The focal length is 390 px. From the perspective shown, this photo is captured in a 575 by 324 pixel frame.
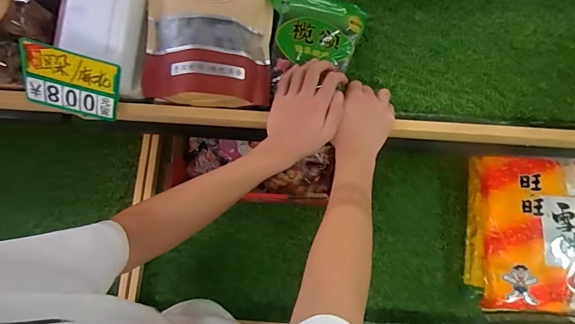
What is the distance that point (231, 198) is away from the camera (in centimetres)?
53.7

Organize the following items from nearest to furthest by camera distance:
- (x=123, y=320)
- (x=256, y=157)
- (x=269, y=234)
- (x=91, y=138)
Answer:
(x=123, y=320) → (x=256, y=157) → (x=269, y=234) → (x=91, y=138)

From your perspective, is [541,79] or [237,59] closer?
[237,59]

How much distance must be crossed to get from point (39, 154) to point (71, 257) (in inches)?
29.89

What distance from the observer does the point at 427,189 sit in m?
0.963

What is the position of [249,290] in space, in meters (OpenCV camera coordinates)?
(-0.085, 0.287, 0.866)

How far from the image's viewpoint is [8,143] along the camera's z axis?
1006mm

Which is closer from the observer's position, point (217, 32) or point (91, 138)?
point (217, 32)

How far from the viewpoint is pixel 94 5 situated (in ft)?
1.763

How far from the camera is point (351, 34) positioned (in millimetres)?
609

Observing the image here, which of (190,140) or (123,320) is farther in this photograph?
(190,140)

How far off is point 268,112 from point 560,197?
0.698 m

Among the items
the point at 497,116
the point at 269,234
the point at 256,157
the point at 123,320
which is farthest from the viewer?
the point at 269,234

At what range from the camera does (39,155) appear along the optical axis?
1.006m

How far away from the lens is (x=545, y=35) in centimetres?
64.1

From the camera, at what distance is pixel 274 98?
1.883 ft

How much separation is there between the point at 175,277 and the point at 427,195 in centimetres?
64.0

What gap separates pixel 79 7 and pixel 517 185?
0.899m

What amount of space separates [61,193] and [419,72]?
0.885 metres

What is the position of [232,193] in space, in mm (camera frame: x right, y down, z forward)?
(-75, 43, 536)

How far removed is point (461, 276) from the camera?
91.5cm

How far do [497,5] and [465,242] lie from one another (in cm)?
53.8

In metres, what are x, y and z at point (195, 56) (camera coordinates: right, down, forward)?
(-0.130, -0.148, 0.545)
